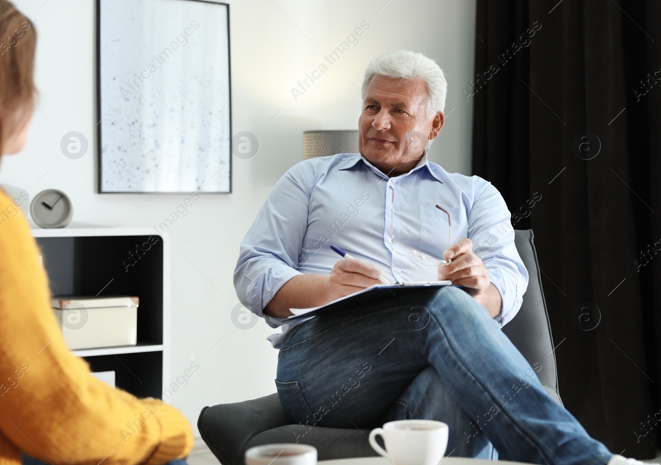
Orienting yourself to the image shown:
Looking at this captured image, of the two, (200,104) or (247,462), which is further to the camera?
(200,104)

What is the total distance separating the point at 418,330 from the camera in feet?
3.62

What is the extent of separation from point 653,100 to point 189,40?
5.92 feet

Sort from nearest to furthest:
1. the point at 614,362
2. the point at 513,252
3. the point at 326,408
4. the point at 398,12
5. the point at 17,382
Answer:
the point at 17,382, the point at 326,408, the point at 513,252, the point at 614,362, the point at 398,12

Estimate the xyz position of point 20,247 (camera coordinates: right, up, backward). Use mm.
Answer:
(-271, -13, -553)

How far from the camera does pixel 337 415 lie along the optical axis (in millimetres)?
1241

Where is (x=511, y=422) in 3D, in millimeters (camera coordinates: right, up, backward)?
(266, -278, -925)

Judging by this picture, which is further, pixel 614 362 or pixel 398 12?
pixel 398 12

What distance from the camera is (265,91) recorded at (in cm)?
275

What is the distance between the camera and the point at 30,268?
1.83 feet

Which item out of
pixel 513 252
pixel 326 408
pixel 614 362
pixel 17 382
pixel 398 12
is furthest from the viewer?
pixel 398 12

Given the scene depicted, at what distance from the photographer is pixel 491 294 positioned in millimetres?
1413

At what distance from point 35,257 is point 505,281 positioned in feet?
3.68

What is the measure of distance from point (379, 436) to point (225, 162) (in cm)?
171

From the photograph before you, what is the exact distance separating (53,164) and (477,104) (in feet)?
6.34

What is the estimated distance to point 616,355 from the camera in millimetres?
2341

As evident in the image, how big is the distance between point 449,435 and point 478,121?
2271 mm

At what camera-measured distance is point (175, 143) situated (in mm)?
2575

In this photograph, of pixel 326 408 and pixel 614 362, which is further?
pixel 614 362

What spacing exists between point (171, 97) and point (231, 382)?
1.22 meters

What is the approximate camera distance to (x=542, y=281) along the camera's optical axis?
2.66m

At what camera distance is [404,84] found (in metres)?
1.74

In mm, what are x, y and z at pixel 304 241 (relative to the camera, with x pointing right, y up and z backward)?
(-67, -24, -1625)
